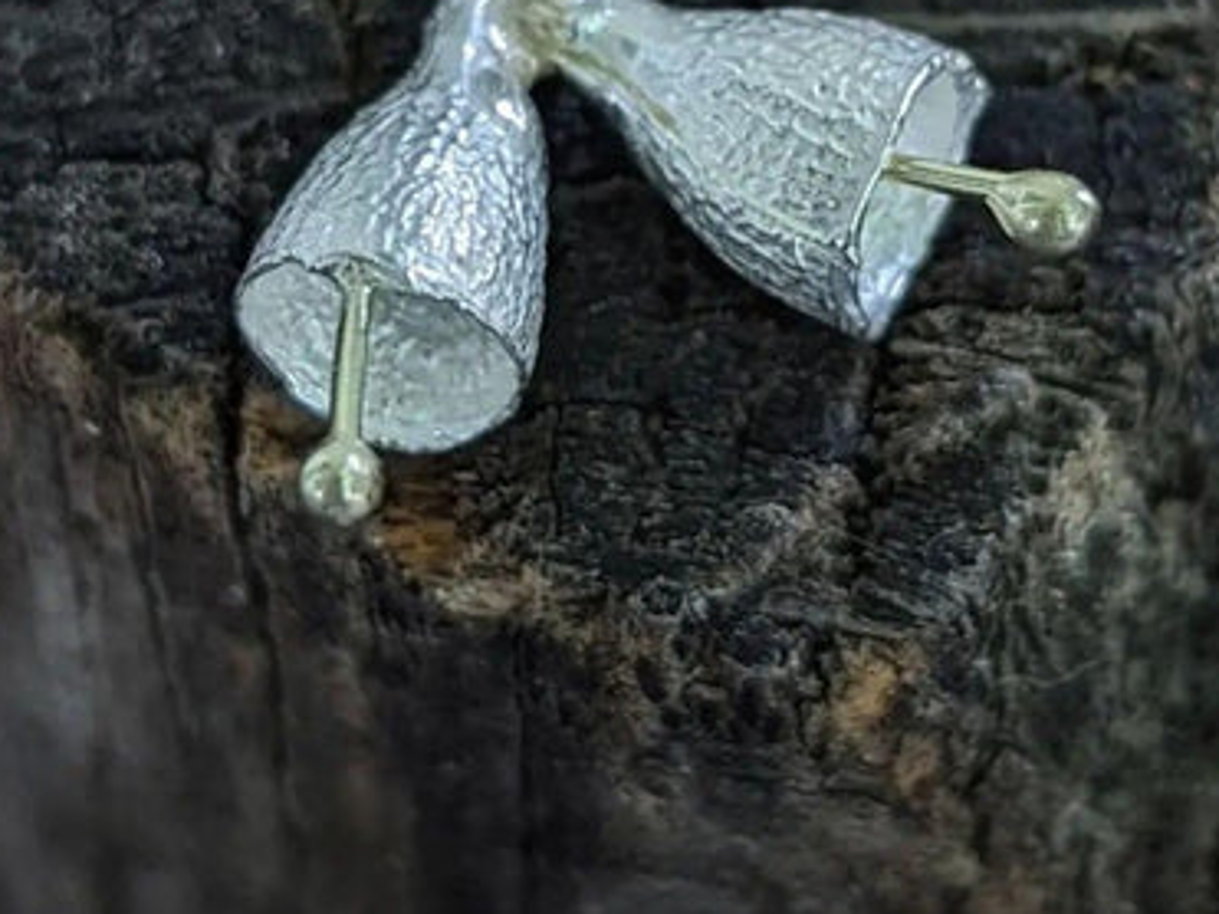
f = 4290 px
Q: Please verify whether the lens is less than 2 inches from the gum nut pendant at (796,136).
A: No.
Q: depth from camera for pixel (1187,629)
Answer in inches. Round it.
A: Approx. 5 inches.
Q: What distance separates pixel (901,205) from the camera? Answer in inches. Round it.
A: Approx. 5 inches.
